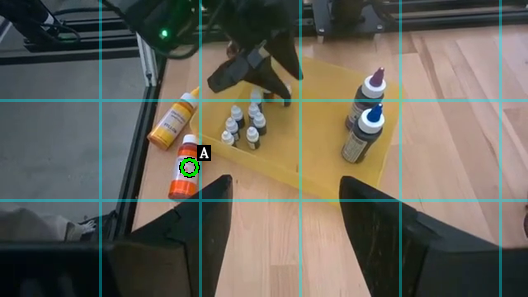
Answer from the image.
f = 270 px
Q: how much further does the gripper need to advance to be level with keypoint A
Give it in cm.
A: Approx. 23.8 cm.
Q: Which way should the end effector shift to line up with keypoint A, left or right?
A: Left.
